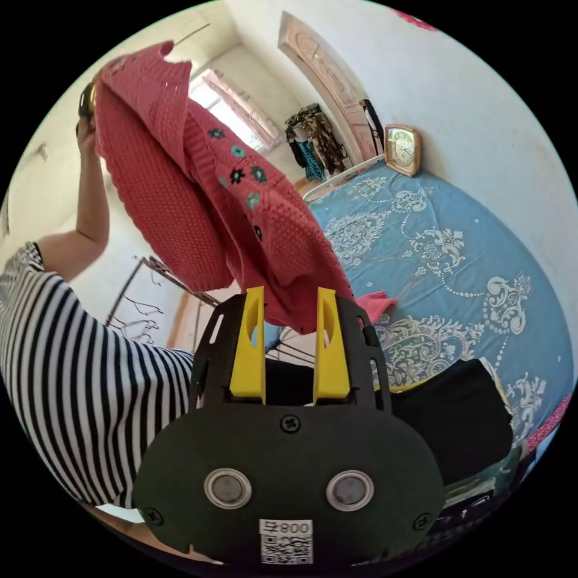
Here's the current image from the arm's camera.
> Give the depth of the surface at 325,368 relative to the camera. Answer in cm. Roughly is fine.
The depth is 7 cm.
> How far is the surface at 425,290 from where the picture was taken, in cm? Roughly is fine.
The camera is 55 cm from the surface at 425,290.
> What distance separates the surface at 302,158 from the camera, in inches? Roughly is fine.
92 in.
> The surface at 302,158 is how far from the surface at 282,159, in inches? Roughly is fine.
That's roughly 21 in.
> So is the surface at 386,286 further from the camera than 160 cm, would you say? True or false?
False.
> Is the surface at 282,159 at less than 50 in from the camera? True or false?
False.
